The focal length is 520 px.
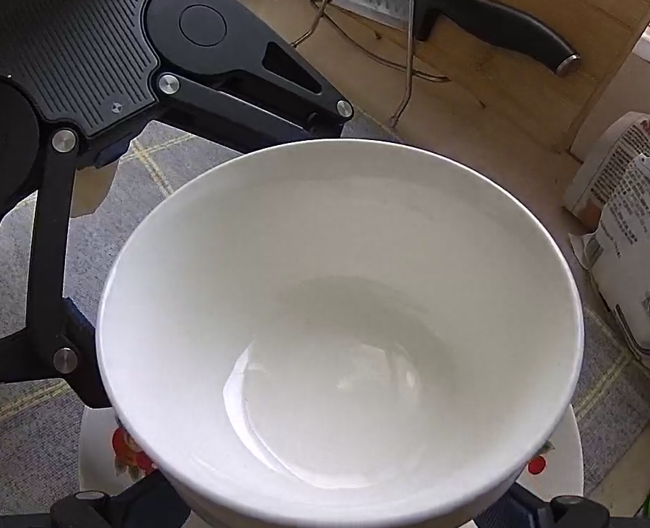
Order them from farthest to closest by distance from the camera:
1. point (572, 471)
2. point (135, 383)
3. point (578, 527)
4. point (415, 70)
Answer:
point (415, 70)
point (572, 471)
point (135, 383)
point (578, 527)

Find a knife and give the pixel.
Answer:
(435, 1)

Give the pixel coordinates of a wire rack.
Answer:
(386,17)

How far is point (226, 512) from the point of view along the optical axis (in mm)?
78

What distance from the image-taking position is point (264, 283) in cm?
14.7

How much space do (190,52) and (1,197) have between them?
77mm

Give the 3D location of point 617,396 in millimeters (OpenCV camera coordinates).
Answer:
(152, 64, 237)

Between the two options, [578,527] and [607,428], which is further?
[607,428]

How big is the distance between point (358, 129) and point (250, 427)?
28.2cm

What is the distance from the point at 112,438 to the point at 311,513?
4.70 inches

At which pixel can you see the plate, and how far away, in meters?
(554, 463), 0.176 meters

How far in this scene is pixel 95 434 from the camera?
166mm

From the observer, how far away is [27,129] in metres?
0.132

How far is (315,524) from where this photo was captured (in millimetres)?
74

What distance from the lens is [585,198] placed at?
12.47 inches

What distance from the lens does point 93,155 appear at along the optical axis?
14.7 cm

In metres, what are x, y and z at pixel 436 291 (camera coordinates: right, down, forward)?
(0.030, 0.007, 0.142)

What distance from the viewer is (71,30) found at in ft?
0.459

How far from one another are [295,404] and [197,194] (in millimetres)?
61
